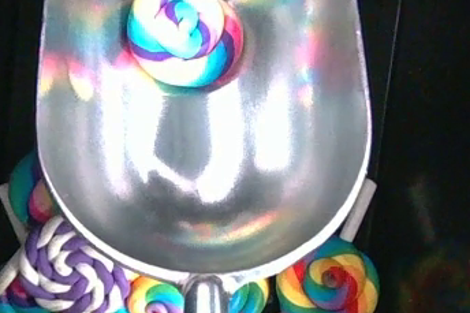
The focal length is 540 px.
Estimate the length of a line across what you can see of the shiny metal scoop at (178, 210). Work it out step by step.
Actual size ≈ 4.6 cm
Opposite edges: (63, 210), (347, 210)
Size in pixels = 347 - 63 = 284 px
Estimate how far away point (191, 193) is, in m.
0.100
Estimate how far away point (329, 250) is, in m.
0.136
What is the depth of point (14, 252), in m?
0.137
